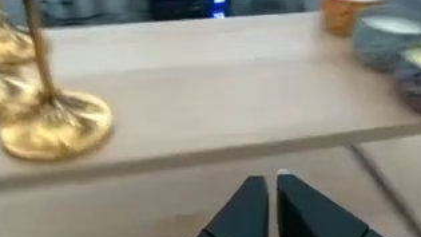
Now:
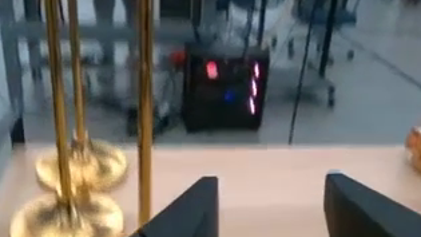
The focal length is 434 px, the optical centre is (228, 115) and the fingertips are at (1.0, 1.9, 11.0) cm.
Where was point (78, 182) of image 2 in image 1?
[1, 54]
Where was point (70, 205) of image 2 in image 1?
out of view
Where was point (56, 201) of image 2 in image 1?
out of view
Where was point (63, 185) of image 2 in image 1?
out of view
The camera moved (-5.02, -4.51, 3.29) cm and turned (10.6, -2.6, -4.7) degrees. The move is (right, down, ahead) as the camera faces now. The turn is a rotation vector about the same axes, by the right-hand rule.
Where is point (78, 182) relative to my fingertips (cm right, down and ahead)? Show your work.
In image 1: (1, 54)
Lens distortion: small
Corrected for the turn = (1, 54) rotated by (-10.6, 2.6, 4.7) degrees = (30, 118)
Shift in y = 118 − 182 = -64 px
Pixels from centre = 118 − 115 = 3 px
Depth = (focal length × move down − pixels from centre × move ahead) / shift = (434 × (-4.51) − 3 × 3.29) / (-64) = (-1957.34 − 9.87) / (-64) = -1967.21 / (-64) = 30.7 cm
Right of the camera = (x − centre x) × depth / focal length = (78 − 228) × 30.7 / 434 = -10.6 cm
Down from the camera = (y − centre y) × depth / focal length = (182 − 115) × 30.7 / 434 = 4.7 cm
Offset = (right, down, depth) − fingertips = (-10.6, 4.7, 30.7) − (1.0, 1.9, 11.0) = (-11.6, 2.8, 19.7) cm
Between the fingers? no
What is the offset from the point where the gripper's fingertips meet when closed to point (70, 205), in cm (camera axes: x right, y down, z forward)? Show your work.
In image 1: out of view, so can't triangulate
Estimated depth ≈ 26.9 cm
Right of the camera = (x − centre x) × depth / focal length = (70 − 228) × 26.9 / 434 = -9.8 cm
Down from the camera = (y − centre y) × depth / focal length = (205 − 115) × 26.9 / 434 = 5.6 cm
Offset = (right, down, depth) − fingertips = (-9.8, 5.6, 26.9) − (1.0, 1.9, 11.0) = (-10.8, 3.7, 15.9) cm
Between the fingers? no
